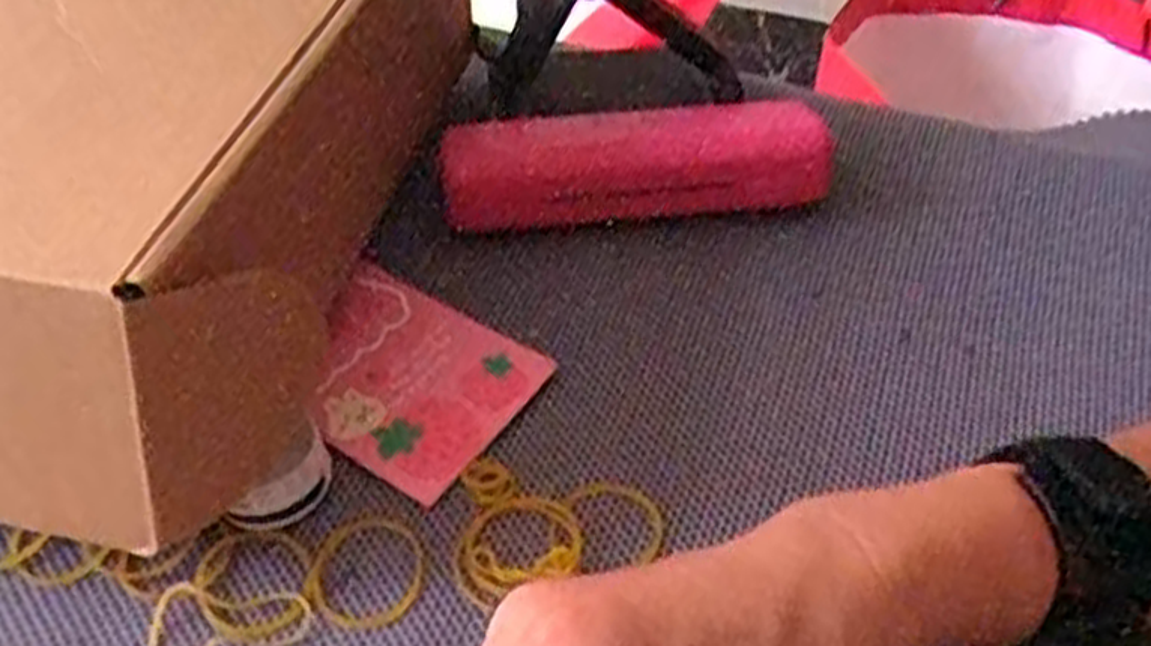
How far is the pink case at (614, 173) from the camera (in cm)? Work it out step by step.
Edge pixels: (441, 181), (834, 149)
True span ≈ 14.8 cm
Span in pixels = sqrt((834 - 441)^2 + (181 - 149)^2) = 394 px
Focal length ≈ 1140 px
Depth = focal length * true span / span in pixels = 1140 * 14.8 / 394 = 42.8 cm
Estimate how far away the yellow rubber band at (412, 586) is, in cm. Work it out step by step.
Edge pixels: (306, 574), (425, 574)
True span ≈ 3.6 cm
Span in pixels = 425 - 306 = 119 px
Depth = focal length * true span / span in pixels = 1140 * 3.6 / 119 = 34.5 cm
